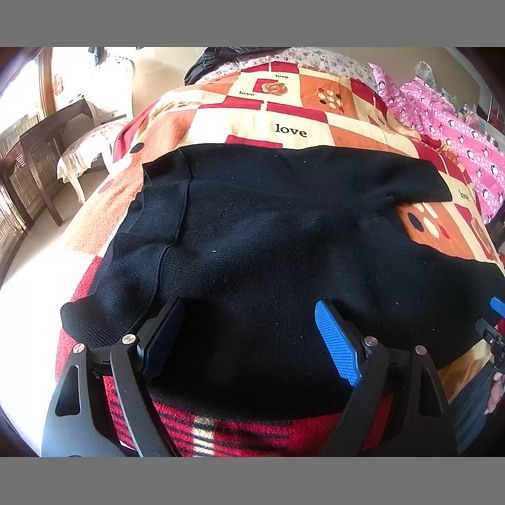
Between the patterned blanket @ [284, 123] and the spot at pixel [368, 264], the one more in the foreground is the spot at pixel [368, 264].
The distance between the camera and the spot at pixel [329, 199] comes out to 170 mm.
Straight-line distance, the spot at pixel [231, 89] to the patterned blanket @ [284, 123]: 455 mm.
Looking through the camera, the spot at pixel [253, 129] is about 274 mm away.
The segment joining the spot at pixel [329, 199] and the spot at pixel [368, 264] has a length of 76 mm.
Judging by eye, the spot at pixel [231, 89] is 518 mm from the camera.
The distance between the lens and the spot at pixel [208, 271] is 115 mm.
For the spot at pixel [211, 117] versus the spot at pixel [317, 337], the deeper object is the spot at pixel [211, 117].
